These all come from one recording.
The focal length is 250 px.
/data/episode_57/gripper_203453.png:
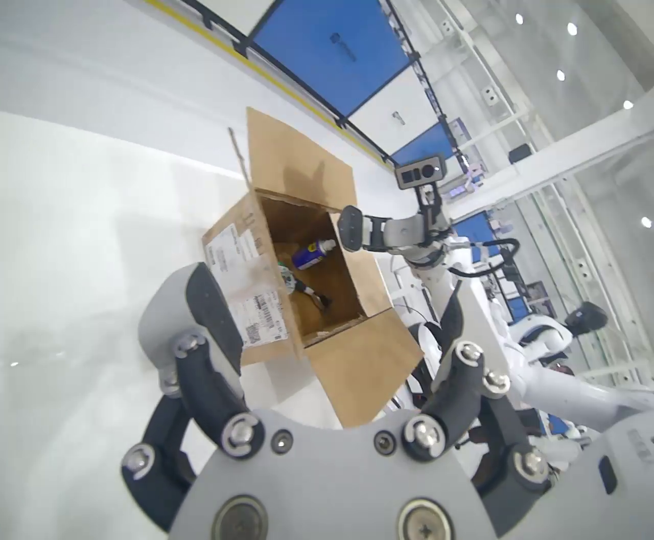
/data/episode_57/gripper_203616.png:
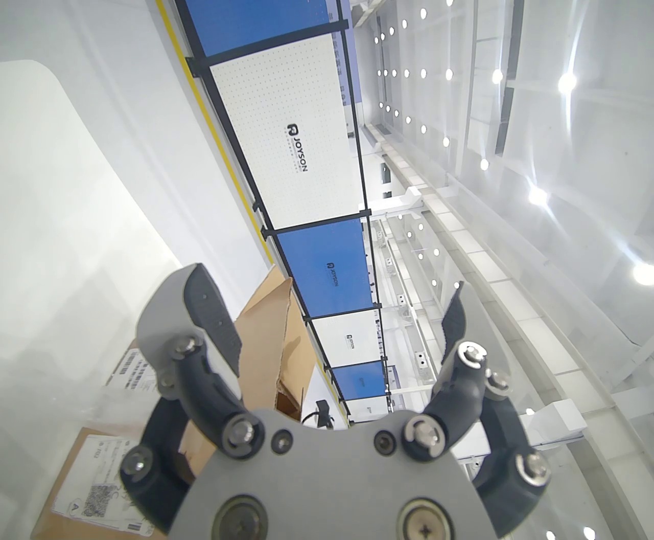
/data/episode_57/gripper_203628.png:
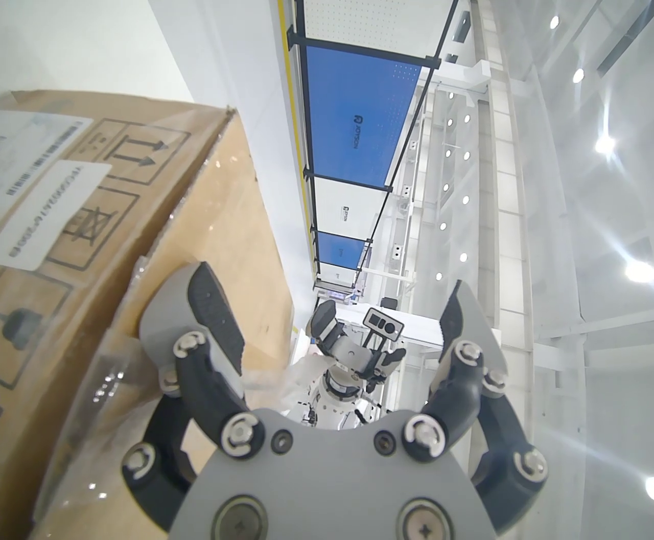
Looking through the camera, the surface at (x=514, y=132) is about 5314 mm away.
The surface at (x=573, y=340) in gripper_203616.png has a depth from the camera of 4174 mm.
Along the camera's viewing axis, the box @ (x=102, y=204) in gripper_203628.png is 86 mm out.
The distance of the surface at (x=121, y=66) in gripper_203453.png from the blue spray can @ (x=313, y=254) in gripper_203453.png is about 1446 mm.
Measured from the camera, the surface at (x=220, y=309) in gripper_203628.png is 96 mm away.
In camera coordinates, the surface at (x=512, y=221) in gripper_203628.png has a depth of 5016 mm.
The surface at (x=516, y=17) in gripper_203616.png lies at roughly 3784 mm from the camera.
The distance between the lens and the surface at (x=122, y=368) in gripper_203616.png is 308 mm.
